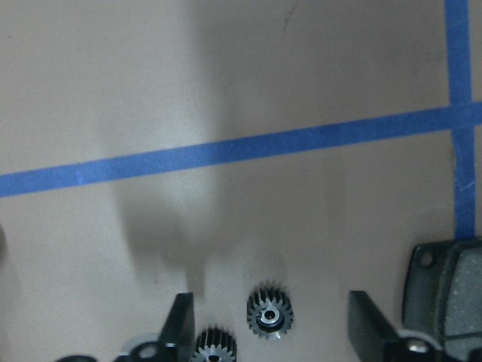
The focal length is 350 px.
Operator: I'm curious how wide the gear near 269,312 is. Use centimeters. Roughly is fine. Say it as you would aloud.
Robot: Two centimetres
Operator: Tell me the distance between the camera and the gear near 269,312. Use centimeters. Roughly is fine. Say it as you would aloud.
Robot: Seventeen centimetres
